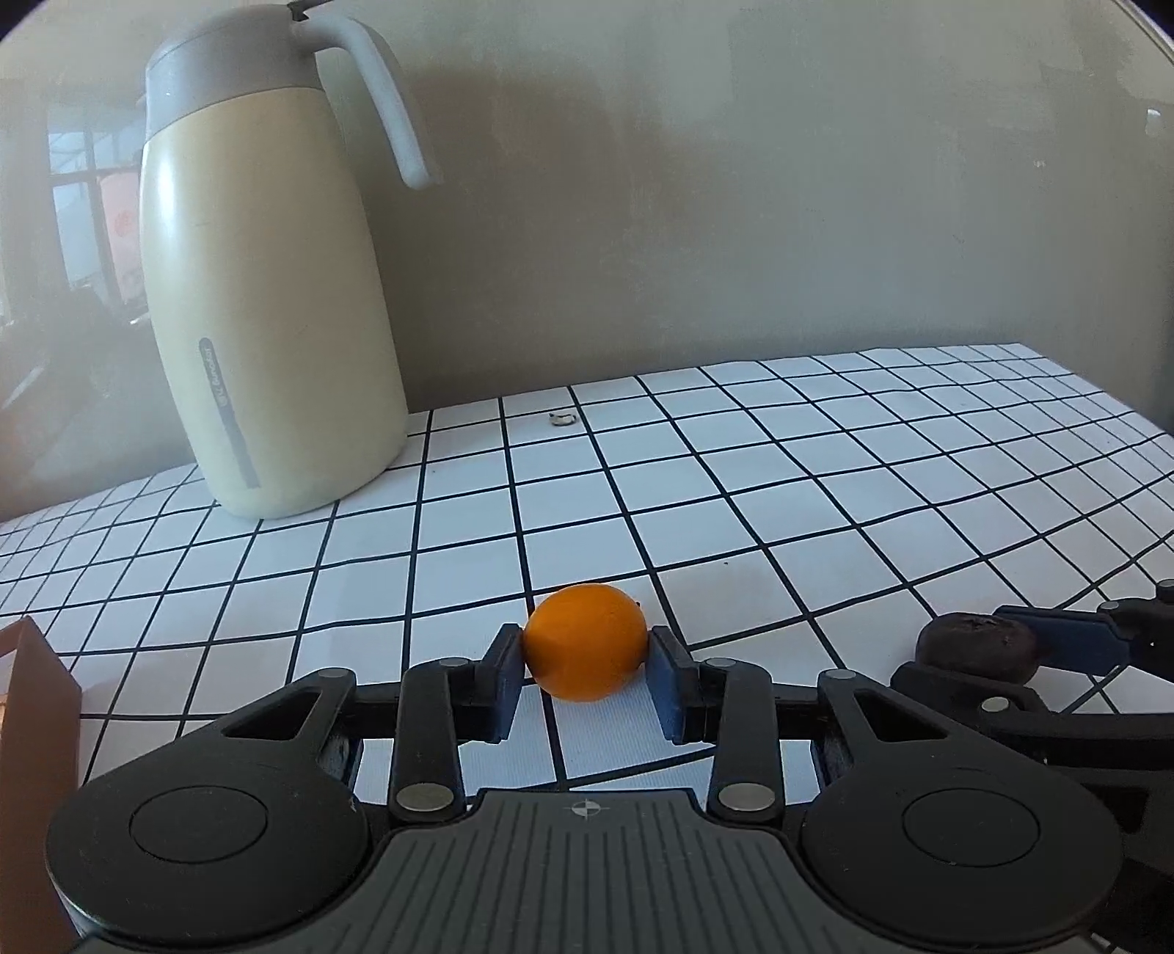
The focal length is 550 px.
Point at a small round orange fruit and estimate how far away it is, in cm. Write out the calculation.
Location: (585, 641)
Endpoints: (560, 590), (611, 692)
Span in the image = sqrt((611 - 560)^2 + (692 - 590)^2) = 114 px
Physical span ≈ 3.1 cm
Depth = focal length * physical span / span in the image = 550 * 3.1 / 114 = 15.0 cm
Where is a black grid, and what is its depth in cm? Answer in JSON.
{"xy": [789, 511], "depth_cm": 23.4}
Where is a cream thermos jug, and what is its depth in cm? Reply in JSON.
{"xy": [266, 306], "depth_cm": 20.8}
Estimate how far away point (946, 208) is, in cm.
35.7
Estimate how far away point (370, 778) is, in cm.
13.8
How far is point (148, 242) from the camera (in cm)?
18.3
